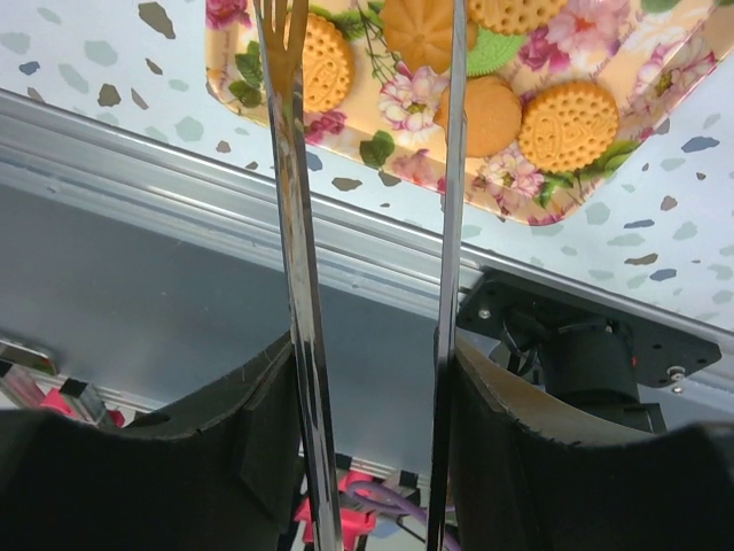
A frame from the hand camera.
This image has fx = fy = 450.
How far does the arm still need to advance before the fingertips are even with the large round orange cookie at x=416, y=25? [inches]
around 4.7 in
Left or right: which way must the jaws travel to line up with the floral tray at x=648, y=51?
right
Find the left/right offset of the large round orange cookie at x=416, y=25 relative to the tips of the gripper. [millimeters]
18 mm to the right
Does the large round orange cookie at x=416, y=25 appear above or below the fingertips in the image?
above
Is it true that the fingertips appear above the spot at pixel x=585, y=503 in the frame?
yes
